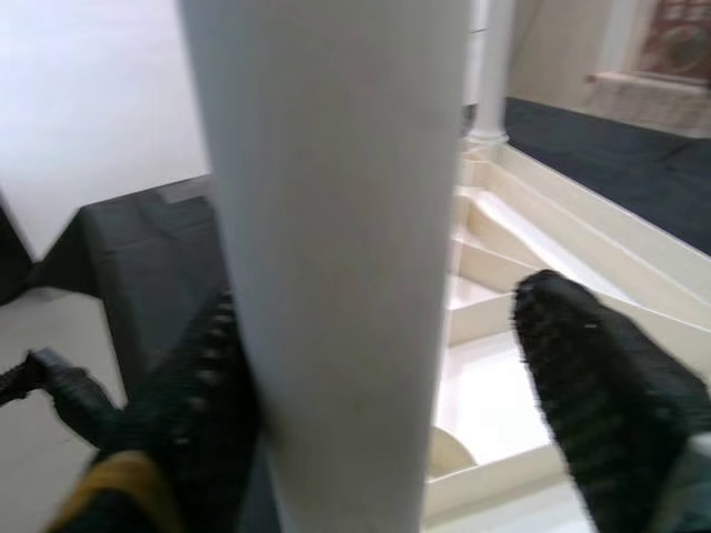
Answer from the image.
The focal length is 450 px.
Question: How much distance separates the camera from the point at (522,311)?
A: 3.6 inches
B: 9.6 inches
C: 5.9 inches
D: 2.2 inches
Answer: A

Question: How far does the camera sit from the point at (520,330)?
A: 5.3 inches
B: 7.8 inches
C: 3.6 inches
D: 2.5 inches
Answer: C

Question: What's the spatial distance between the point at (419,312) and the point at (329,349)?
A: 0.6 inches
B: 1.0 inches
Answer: A

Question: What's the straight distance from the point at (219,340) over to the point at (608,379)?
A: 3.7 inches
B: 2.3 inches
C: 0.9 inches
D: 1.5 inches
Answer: B

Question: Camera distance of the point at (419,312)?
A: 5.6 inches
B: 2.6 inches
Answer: B

